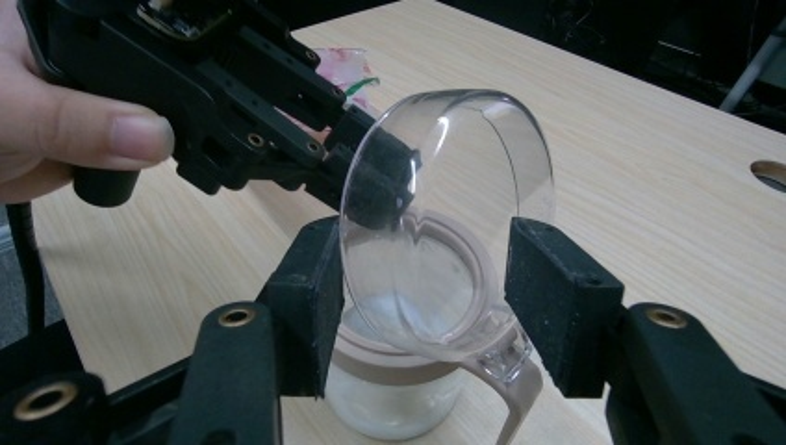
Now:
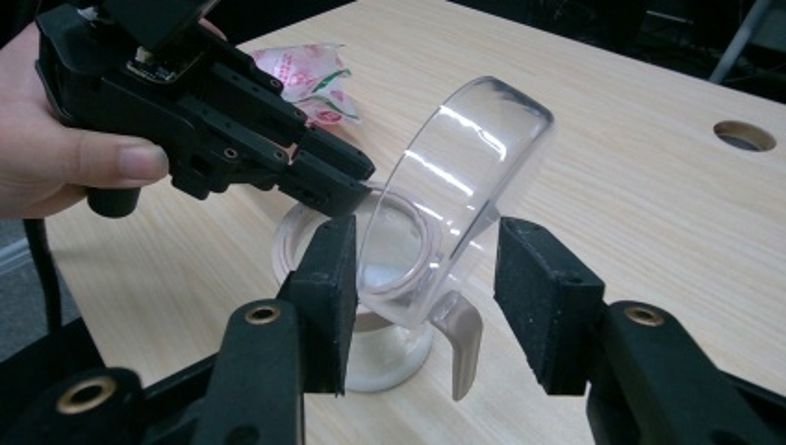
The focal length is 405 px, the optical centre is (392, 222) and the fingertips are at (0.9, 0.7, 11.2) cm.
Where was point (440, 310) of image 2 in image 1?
[500, 368]
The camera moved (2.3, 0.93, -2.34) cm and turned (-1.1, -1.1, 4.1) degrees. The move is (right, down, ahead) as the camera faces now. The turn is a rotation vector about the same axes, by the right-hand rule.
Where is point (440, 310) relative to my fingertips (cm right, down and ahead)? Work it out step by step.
In image 1: (500, 368)
Lens distortion: small
Without the rotation = (500, 368) rotated by (1.1, 1.1, -4.1) degrees = (518, 352)
Disparity in x = 518 - 440 = 78 px
Pixels from centre = 518 - 392 = 126 px
Depth = (focal length * move right - pixels from centre * move ahead) / disparity = (405 * 2.3 - 126 * (-2.34)) / 78 = (931.5 - (-294.84)) / 78 = 1226.34 / 78 = 15.7 cm
Right of the camera = (x - centre x) * depth / focal length = (440 - 392) * 15.7 / 405 = 1.9 cm
Down from the camera = (y - centre y) * depth / focal length = (310 - 222) * 15.7 / 405 = 3.4 cm
From the fingertips = (right, down, depth) - fingertips = (1.9, 3.4, 15.7) - (0.9, 0.7, 11.2) = (1.0, 2.7, 4.5) cm
Between the fingers? no
